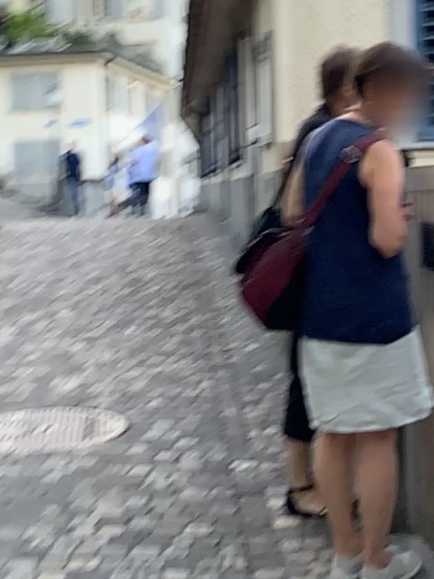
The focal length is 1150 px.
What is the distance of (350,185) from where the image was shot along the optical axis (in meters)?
3.36

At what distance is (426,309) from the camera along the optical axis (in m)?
3.42

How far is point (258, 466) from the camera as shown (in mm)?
4598

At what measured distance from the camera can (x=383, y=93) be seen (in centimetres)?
337

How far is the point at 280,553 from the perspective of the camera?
3.72 metres

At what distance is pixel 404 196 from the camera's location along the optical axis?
3342 millimetres

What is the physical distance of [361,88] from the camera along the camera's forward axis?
3.39 meters

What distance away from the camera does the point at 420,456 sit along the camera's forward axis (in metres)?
3.72
